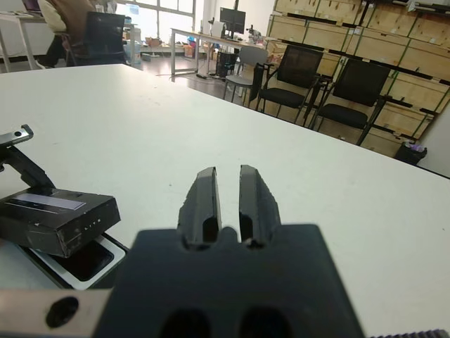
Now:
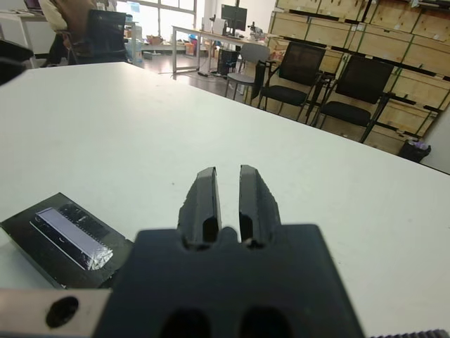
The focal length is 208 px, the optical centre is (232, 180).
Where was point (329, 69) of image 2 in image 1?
[326, 72]
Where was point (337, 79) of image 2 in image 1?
[334, 82]
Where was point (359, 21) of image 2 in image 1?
[356, 25]
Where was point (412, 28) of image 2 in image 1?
[408, 32]
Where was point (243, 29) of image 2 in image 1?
[242, 32]
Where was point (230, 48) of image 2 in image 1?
[228, 50]
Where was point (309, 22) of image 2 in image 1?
[307, 25]
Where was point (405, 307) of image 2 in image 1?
[400, 307]
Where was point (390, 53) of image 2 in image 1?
[387, 57]
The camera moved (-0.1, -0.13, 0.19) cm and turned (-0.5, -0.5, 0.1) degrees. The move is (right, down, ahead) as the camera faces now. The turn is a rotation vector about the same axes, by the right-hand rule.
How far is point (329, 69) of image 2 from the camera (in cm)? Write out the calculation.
Same point in image 1: (326, 72)
Lens distortion: small
Corrected for the turn = (326, 72) rotated by (0.5, 0.5, -0.1) degrees = (328, 69)
Shift in x = 328 − 329 = -1 px, too small to triangulate
Estimated depth ≈ 255.8 cm
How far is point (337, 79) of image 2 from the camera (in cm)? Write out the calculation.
Same point in image 1: (334, 82)
Lens distortion: small
Corrected for the turn = (334, 82) rotated by (0.5, 0.5, -0.1) degrees = (337, 79)
Shift in x = 337 − 337 = 0 px, too small to triangulate
Estimated depth ≈ 230.6 cm
